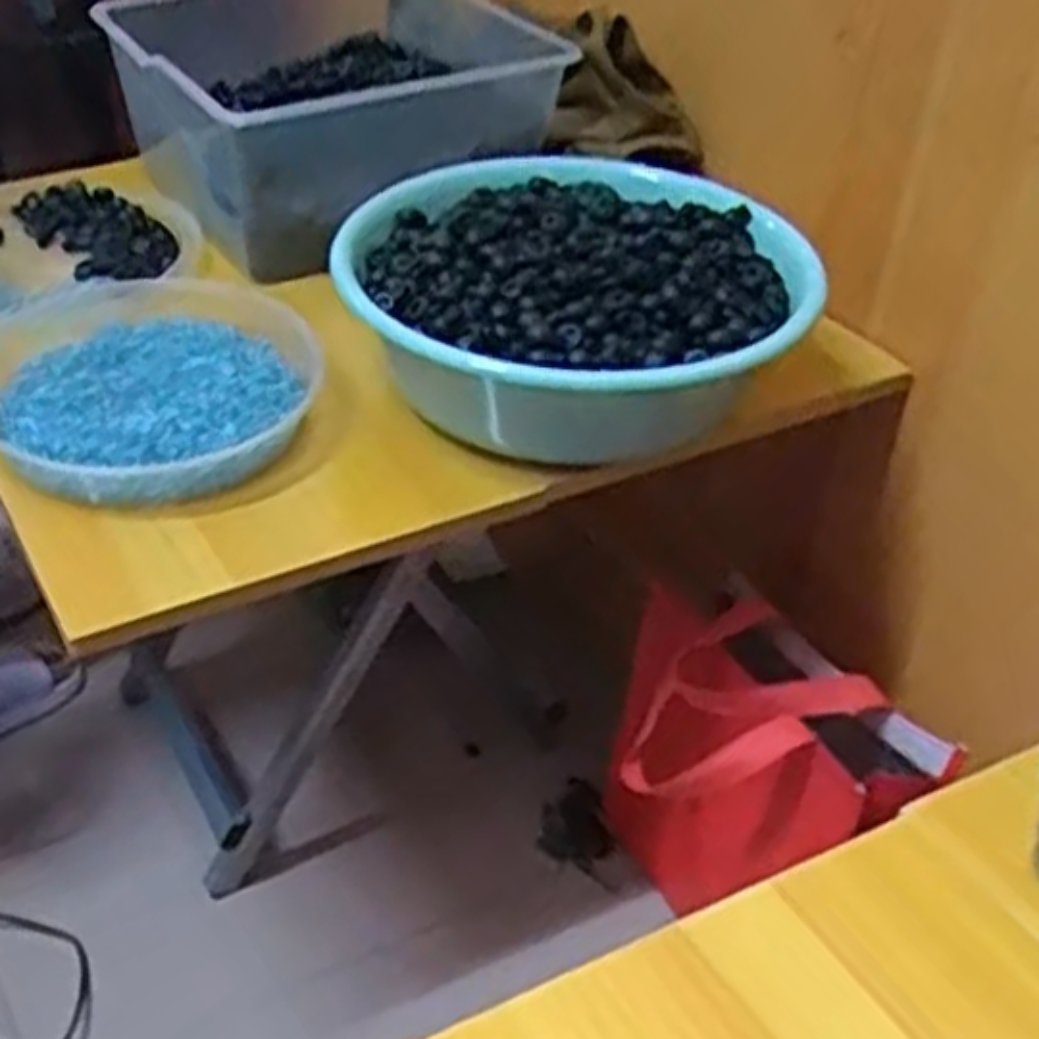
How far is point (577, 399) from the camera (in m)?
0.784
